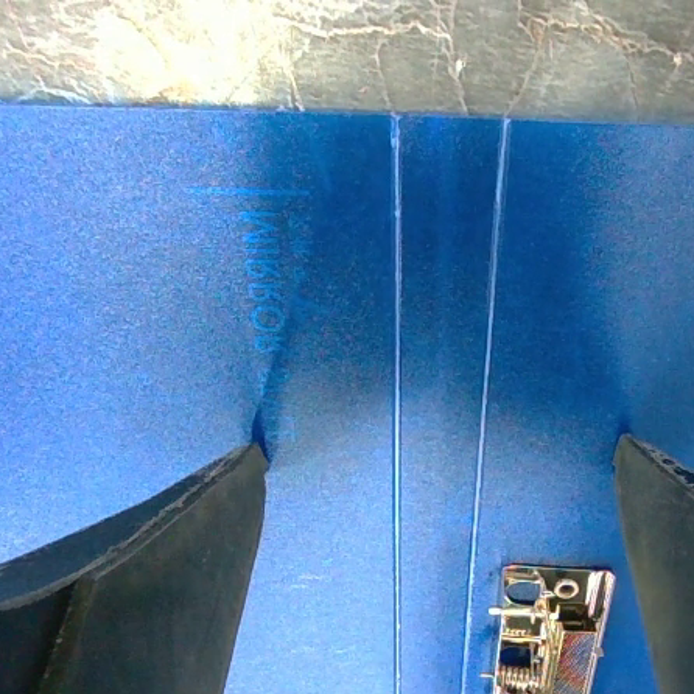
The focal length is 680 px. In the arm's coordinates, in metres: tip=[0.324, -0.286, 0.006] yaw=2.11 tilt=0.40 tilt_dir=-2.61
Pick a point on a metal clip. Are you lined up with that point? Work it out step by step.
Metal clip: at (553, 610)
Spot straight below the gripper: (437, 454)
Offset right in the picture ≈ 0.030 m
Offset up in the picture ≈ -0.048 m
Picture right, in the arm's axes = (cos(yaw), sin(yaw)) = (cos(2.11), sin(2.11)) = (-0.513, 0.858)
Picture up, in the arm's axes = (-sin(yaw), cos(yaw)) = (-0.858, -0.513)
Move = offset right × picture right + offset up × picture up = 0.030 × (-0.513, 0.858) + (-0.048) × (-0.858, -0.513) = (0.026, 0.050) m
Target = tip + move = (0.324, -0.286) + (0.026, 0.050) = (0.350, -0.236) m
Distance to move = √(0.026² + 0.050²) = 0.056 m
Lined up (within 0.02 m)? 0.056 ≥ 0.02, so no
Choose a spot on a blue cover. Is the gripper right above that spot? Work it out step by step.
Blue cover: at (84, 280)
Spot straight below the gripper: (437, 454)
Offset right in the picture ≈ -0.069 m
Offset up in the picture ≈ 0.040 m
Picture right, in the arm's axes = (cos(yaw), sin(yaw)) = (cos(2.11), sin(2.11)) = (-0.513, 0.858)
Picture up, in the arm's axes = (-sin(yaw), cos(yaw)) = (-0.858, -0.513)
Move = offset right × picture right + offset up × picture up = -0.069 × (-0.513, 0.858) + 0.040 × (-0.858, -0.513) = (0.001, -0.080) m
Target = tip + move = (0.324, -0.286) + (0.001, -0.080) = (0.325, -0.366) m
Distance to move = √(0.001² + (-0.080)²) = 0.080 m
Lined up (within 0.02 m)? 0.080 ≥ 0.02, so no
